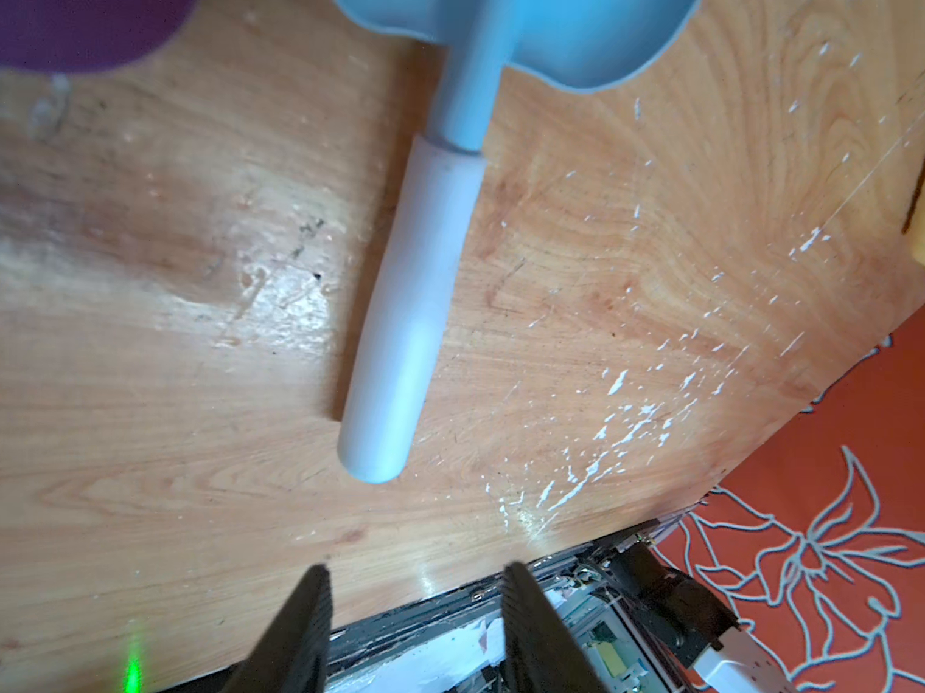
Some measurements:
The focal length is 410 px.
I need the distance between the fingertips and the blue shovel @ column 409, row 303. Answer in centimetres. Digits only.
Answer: 6.4
